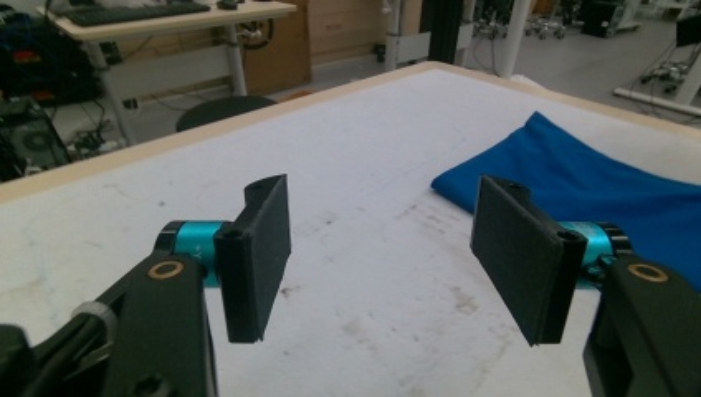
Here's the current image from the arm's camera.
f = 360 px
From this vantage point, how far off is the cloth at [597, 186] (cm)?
33.2
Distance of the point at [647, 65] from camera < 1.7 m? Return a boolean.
False
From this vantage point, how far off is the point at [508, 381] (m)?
0.190
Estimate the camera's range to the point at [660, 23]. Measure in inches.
182.7
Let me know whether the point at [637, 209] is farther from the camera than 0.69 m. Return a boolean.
False
